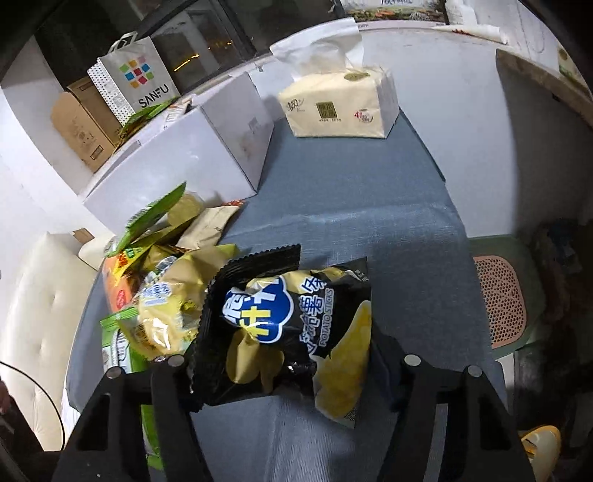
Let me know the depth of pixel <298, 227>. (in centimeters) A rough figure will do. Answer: 20 centimeters.
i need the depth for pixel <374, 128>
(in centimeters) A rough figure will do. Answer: 22 centimeters.
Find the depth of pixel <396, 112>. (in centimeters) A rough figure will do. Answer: 24 centimeters.
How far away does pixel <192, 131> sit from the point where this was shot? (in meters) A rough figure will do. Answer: 0.18 meters.
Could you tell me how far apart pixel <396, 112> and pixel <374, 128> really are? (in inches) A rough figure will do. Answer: 3 inches.
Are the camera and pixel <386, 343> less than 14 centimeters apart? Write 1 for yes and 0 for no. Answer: 1
